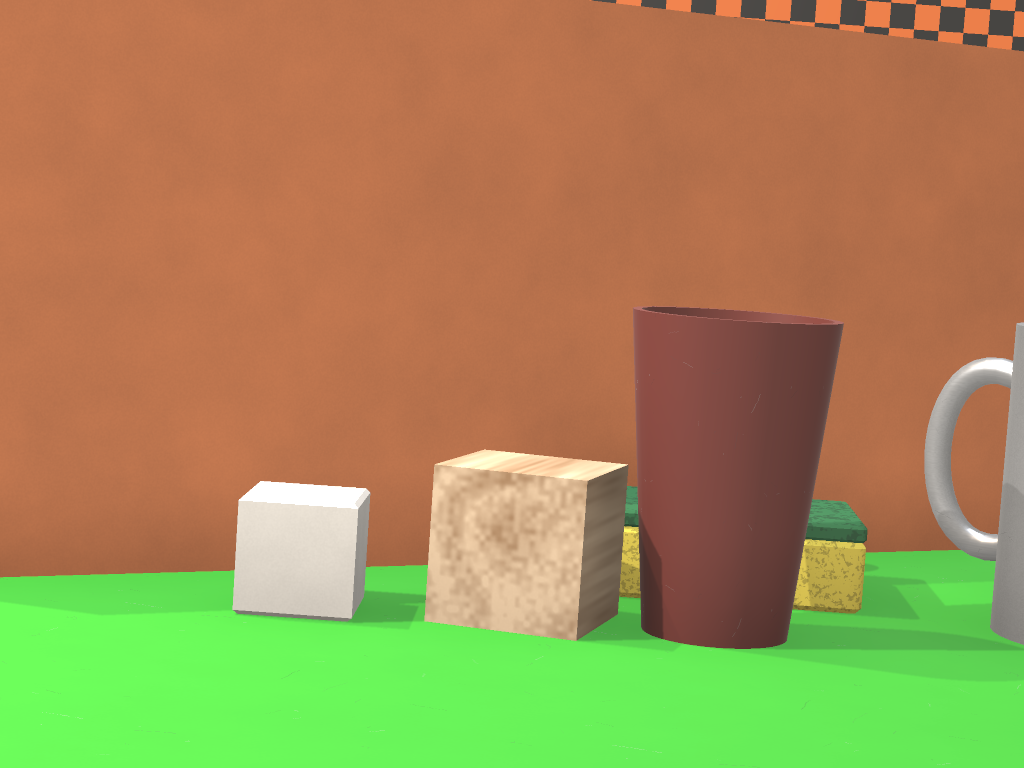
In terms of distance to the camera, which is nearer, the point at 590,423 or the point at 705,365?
the point at 705,365

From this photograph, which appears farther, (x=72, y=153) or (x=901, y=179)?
(x=901, y=179)

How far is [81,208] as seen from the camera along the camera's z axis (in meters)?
0.755

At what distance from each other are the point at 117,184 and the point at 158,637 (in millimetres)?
173

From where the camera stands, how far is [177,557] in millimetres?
786

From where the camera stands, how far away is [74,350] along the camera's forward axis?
2.490 ft

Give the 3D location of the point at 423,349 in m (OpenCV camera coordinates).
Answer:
(-0.033, -0.013, 0.825)

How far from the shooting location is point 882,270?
3.040 feet

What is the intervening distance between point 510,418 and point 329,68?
0.154m

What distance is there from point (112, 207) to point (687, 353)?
8.28 inches

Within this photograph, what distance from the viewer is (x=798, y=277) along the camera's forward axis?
90.6 cm

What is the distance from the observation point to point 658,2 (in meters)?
3.287

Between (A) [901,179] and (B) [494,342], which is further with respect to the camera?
(A) [901,179]

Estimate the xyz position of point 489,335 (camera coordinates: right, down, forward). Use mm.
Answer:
(-9, -19, 838)

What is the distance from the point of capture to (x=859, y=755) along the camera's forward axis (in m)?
0.587

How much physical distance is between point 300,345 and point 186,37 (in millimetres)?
119

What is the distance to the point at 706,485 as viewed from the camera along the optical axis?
707 millimetres
